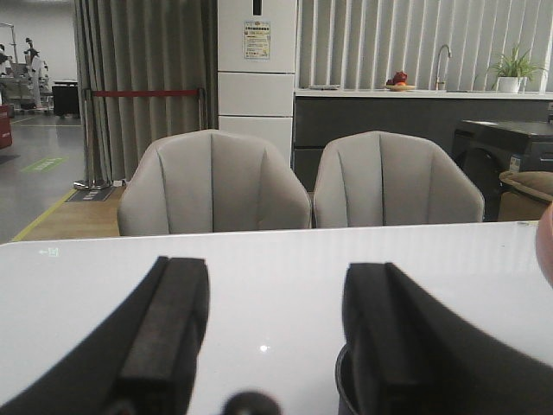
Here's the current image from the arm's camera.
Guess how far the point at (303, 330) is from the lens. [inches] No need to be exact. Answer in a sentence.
In camera coordinates, the point at (303, 330) has a depth of 22 in.
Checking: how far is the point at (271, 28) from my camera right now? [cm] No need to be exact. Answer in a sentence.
The point at (271, 28) appears at a camera distance of 314 cm.
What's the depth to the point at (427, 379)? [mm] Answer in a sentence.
The point at (427, 379) sits 81 mm from the camera.
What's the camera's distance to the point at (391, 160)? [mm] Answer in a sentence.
The distance from the camera to the point at (391, 160) is 1272 mm.
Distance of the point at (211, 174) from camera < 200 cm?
yes
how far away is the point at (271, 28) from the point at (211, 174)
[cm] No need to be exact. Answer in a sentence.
The point at (271, 28) lies at a distance from the point at (211, 174) of about 227 cm.
